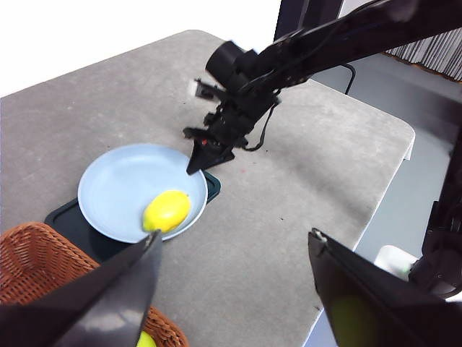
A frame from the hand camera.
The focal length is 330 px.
Question: If you covered the left half of this photo with your hand, would most of the basket @ [39, 260] still be visible?
Answer: no

Question: Would a gripper starting at the right edge of the image have less or more risk of hitting the basket @ [39, 260] than one at the left edge?
Answer: less

